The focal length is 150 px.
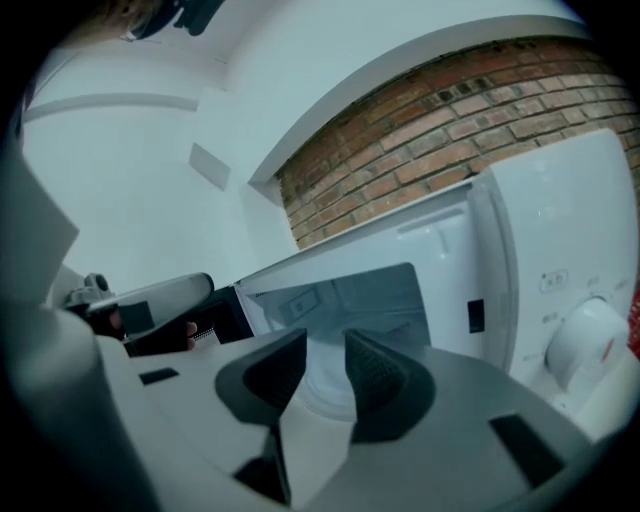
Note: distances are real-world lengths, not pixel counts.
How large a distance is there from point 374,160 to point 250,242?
0.516 m

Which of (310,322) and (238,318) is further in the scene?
(310,322)

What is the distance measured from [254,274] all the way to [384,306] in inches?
13.37

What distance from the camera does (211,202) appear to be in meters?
0.574

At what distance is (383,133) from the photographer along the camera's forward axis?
362mm

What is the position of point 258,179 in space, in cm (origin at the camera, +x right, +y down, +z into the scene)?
(-28.9, -34.5, 59.3)

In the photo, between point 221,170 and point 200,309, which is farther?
point 221,170

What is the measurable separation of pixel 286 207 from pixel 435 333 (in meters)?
0.702

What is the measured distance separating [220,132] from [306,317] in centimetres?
90.5

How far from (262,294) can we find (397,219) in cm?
27.9

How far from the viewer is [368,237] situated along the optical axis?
0.324 feet

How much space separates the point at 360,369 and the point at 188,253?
2.214 feet

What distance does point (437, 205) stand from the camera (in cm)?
6.8

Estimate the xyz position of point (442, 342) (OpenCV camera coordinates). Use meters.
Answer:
(0.082, 0.059, 0.080)

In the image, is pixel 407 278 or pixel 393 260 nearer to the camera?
pixel 393 260

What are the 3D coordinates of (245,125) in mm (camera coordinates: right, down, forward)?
(-350, -590, 501)

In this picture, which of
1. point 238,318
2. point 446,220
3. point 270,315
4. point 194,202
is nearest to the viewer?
point 446,220

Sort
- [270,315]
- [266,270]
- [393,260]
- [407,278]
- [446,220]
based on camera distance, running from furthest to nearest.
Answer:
[407,278], [270,315], [266,270], [393,260], [446,220]

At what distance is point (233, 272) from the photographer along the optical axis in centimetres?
57.9

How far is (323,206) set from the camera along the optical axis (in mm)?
551

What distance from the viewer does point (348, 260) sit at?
4.46 inches

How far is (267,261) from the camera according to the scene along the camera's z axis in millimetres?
569

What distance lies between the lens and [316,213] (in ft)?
1.894
